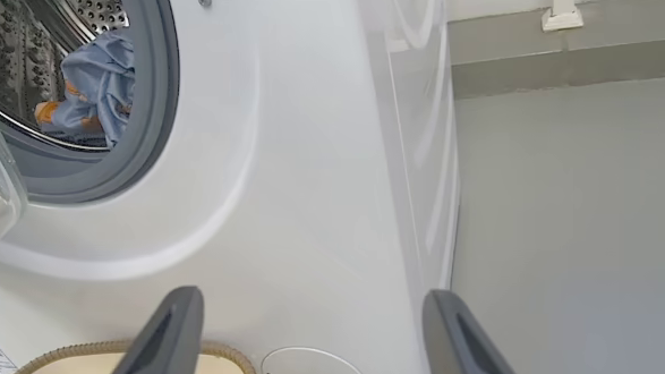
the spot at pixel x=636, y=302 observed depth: 57.0 centimeters.
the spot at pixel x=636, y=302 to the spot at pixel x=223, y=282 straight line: 41.7 centimeters.
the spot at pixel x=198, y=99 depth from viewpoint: 36.8 centimeters.
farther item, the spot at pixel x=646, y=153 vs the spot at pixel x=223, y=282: The spot at pixel x=646, y=153.
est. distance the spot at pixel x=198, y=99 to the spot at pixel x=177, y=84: 1.8 centimeters.
